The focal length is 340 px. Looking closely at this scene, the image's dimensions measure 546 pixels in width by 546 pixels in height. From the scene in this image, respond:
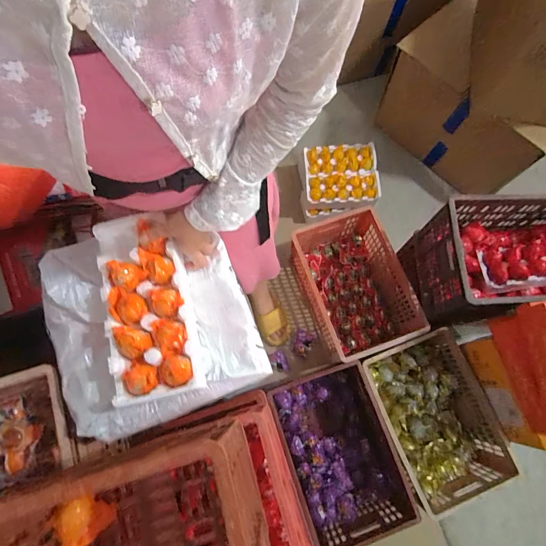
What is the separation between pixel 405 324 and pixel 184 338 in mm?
946

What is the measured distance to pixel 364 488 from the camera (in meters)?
1.048

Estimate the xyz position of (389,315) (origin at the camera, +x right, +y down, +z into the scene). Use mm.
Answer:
(438, 161, 1264)

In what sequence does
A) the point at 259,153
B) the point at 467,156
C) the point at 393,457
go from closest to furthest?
the point at 259,153 < the point at 393,457 < the point at 467,156

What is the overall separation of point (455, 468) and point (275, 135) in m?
1.151

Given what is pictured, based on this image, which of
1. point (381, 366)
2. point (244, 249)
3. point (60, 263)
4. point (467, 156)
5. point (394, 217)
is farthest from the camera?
point (394, 217)

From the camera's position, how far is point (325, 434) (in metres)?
1.145

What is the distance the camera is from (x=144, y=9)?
204 millimetres

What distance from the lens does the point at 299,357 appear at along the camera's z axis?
1.254 meters

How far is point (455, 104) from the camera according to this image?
4.404 feet

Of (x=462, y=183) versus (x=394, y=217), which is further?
(x=394, y=217)

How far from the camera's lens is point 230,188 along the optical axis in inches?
18.39

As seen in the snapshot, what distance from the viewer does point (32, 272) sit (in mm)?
1113

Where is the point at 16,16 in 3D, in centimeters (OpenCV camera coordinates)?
(-13.6, -13.6, 18.8)

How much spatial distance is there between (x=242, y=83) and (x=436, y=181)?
141.5 cm

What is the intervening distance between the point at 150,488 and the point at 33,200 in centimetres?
84.0

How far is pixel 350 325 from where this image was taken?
4.203ft

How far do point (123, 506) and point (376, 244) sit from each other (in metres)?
1.066

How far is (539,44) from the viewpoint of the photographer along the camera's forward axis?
1.028 meters

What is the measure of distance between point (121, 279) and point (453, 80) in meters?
1.463

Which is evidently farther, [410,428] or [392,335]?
[392,335]

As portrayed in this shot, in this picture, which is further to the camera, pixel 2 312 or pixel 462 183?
pixel 462 183

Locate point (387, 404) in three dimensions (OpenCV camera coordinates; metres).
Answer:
(0.379, 0.434, 1.094)
